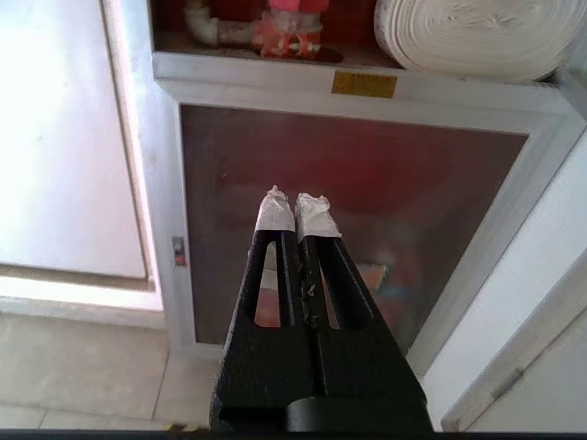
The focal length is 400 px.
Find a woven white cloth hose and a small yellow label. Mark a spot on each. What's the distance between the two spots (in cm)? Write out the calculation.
Woven white cloth hose: at (498, 40), depth ≈ 58.1 cm
Small yellow label: at (362, 84), depth ≈ 59.9 cm
Gap across the image ≈ 20.6 cm
Depth gap = 59.9 − 58.1 = 1.8 cm
Distance = √(gap across the image² + depth gap²) = √(20.6² + 1.8²) = 20.7 cm
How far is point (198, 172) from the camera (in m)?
0.722
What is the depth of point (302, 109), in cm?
63.0
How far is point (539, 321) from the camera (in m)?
0.686
